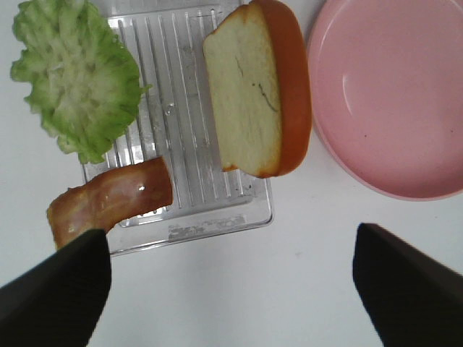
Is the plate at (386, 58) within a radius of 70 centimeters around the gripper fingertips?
yes
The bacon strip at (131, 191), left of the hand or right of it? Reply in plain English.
The bacon strip at (131, 191) is positioned to the gripper's left.
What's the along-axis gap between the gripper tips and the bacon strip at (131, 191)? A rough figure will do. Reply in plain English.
The approach-axis offset between the TCP and the bacon strip at (131, 191) is 17 centimeters.
